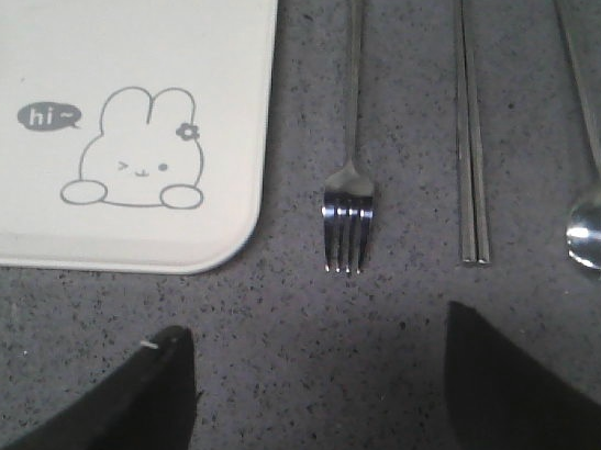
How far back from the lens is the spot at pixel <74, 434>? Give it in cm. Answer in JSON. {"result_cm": 7.6}
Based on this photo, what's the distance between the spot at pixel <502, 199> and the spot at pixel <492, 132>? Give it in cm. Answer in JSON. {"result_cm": 3.8}
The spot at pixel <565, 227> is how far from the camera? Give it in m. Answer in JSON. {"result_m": 0.261}
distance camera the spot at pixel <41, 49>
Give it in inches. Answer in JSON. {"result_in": 11.6}
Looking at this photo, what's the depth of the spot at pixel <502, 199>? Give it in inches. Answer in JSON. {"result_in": 10.5}
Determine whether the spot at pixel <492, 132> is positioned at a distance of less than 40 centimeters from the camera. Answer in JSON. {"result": true}
